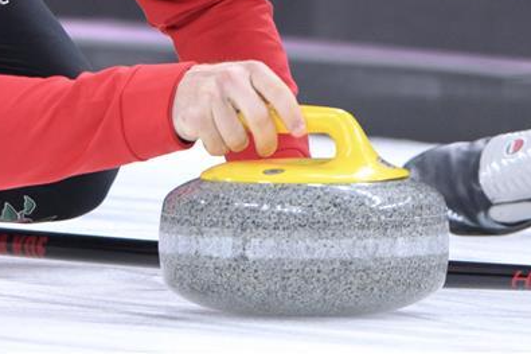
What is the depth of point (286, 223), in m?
10.935
